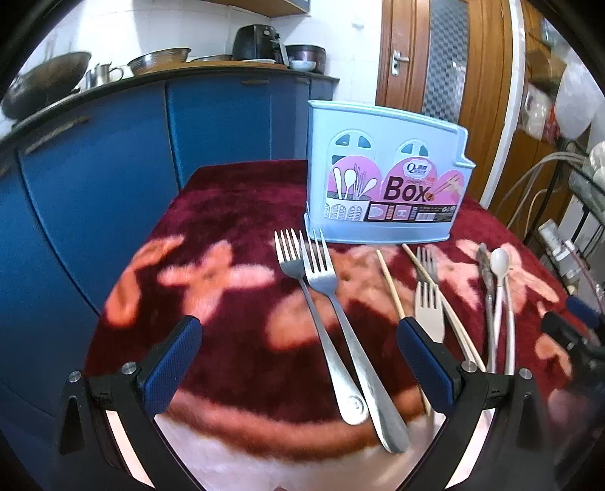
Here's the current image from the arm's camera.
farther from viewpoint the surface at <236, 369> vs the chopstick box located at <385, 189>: chopstick box located at <385, 189>
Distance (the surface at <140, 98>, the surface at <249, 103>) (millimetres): 440
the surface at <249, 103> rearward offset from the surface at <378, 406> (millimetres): 596
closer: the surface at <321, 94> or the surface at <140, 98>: surface at <140, 98>
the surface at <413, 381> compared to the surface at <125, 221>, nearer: surface at <413, 381>
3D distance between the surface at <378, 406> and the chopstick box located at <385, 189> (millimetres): 182
